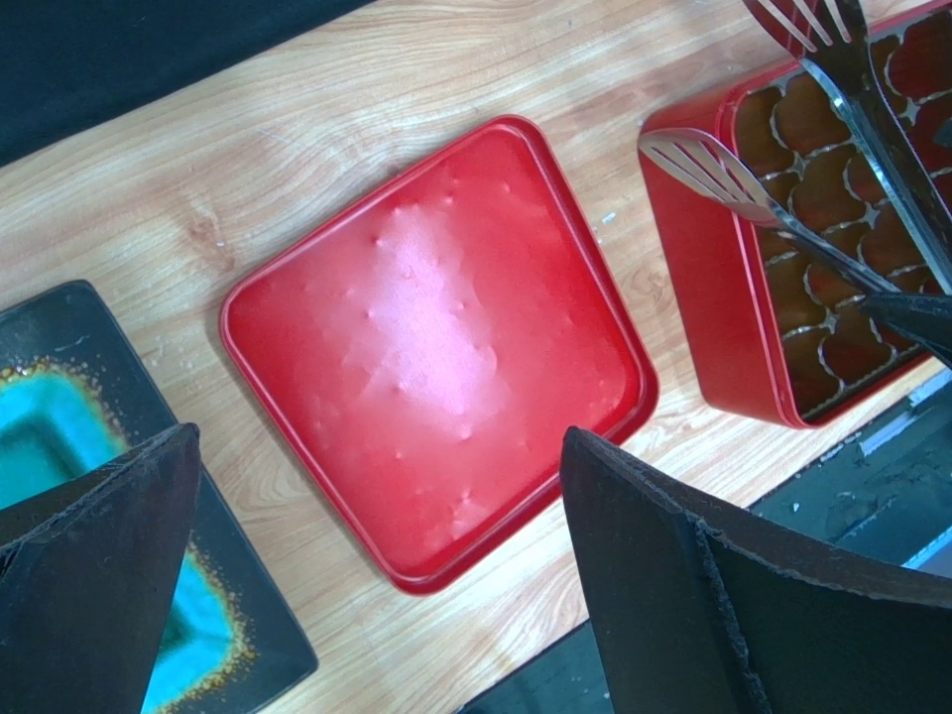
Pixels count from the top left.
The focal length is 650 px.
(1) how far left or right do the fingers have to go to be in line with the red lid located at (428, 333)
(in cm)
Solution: 2.2 cm right.
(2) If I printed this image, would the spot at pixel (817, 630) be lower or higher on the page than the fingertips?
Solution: Lower.
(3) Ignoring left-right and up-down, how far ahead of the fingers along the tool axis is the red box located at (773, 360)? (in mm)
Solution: Roughly 133 mm.
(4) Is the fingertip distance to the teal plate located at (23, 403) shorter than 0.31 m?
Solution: Yes.
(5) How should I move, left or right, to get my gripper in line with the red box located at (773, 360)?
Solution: Right.
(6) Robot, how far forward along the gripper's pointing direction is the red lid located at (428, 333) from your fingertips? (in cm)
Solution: Roughly 13.6 cm.
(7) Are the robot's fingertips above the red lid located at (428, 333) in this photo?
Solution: No.
